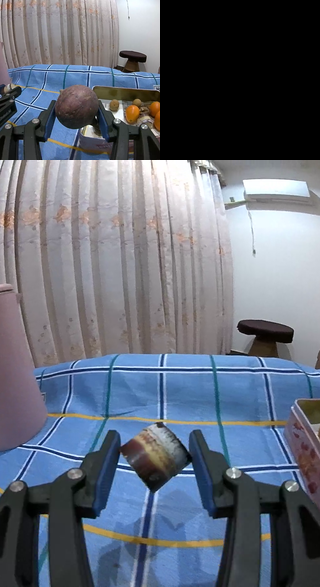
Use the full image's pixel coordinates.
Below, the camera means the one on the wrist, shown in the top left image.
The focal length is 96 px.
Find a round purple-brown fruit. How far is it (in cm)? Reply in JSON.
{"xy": [76, 106], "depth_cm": 8.0}
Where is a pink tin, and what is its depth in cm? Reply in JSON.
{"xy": [101, 145], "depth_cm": 11.4}
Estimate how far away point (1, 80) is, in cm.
30.9
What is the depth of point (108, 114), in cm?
8.2
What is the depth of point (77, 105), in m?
0.08
